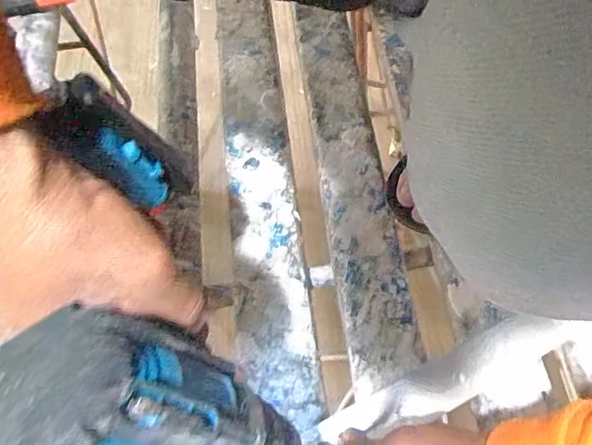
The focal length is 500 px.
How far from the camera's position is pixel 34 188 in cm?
21.6

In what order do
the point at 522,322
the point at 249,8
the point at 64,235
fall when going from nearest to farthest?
the point at 64,235
the point at 522,322
the point at 249,8

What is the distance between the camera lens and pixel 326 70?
560 mm

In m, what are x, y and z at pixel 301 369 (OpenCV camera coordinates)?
(0.009, 0.121, 0.444)

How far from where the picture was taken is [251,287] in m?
0.476

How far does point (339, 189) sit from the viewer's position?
500 mm

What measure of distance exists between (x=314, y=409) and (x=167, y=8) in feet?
1.595

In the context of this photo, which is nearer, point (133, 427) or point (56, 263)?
point (133, 427)

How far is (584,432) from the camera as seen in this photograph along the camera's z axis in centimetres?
24.8

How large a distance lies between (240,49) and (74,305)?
0.451 m

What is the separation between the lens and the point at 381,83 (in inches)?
21.99

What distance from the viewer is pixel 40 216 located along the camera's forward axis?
0.711 ft

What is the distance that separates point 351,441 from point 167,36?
0.486 meters

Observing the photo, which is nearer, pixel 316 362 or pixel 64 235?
pixel 64 235

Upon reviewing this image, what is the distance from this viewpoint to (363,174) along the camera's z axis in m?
0.504

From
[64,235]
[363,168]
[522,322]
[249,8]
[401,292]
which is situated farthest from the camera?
[249,8]

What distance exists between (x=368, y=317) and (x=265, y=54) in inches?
12.88

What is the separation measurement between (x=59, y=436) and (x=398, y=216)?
1.156 ft

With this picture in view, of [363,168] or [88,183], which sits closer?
[88,183]

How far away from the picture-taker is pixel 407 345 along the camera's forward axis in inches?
17.26

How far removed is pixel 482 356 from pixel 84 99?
0.342 metres

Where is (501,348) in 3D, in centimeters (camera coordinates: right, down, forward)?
(17.3, 10.4, 40.8)

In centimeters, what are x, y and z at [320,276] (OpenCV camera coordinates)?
(2.8, 5.0, 50.0)
